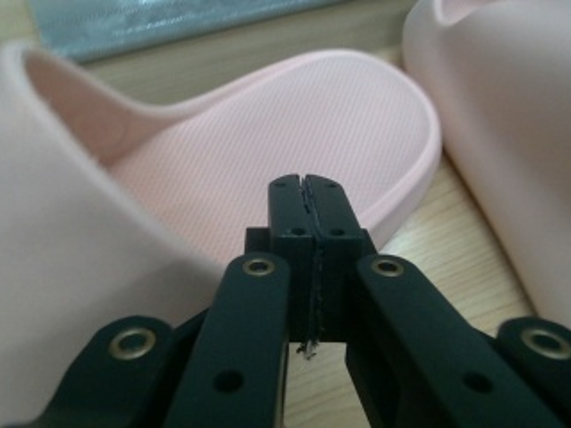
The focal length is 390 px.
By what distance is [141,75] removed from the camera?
18.8cm

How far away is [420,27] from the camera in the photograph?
0.190 metres

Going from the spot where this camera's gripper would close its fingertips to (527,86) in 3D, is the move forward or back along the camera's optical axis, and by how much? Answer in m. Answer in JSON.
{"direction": "forward", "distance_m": 0.038}

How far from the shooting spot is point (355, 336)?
0.081m

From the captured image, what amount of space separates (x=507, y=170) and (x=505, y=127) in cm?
1.7

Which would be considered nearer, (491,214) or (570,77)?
(570,77)

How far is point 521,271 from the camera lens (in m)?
0.160

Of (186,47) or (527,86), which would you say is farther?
(186,47)

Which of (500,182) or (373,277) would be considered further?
(500,182)

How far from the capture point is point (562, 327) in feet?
0.210

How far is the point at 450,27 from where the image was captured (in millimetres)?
175

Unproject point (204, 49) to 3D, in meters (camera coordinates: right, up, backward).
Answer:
(-0.043, 0.087, -0.202)

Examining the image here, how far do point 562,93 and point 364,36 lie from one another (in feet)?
0.387

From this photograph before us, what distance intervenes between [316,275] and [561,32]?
133 millimetres

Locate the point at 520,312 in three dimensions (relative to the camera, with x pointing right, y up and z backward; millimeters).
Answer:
(96, -40, -159)

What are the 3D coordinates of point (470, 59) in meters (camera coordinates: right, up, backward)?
(0.079, 0.066, -0.166)

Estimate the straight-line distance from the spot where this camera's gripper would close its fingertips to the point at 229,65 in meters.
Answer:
0.121

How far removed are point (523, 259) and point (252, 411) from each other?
0.149 m

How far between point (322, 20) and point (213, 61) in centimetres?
7.2

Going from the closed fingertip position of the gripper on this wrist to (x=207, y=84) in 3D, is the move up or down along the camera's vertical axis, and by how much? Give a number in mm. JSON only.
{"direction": "up", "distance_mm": 60}

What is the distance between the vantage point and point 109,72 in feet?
0.612

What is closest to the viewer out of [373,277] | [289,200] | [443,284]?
[373,277]

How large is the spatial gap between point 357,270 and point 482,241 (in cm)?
11.9

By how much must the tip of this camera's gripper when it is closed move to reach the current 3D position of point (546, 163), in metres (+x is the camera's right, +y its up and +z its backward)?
(0.094, 0.014, -0.036)

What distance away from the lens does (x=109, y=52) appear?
18.9cm

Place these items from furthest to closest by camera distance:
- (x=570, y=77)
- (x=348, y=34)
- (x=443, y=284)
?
(x=348, y=34)
(x=443, y=284)
(x=570, y=77)

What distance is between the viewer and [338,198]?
103 mm
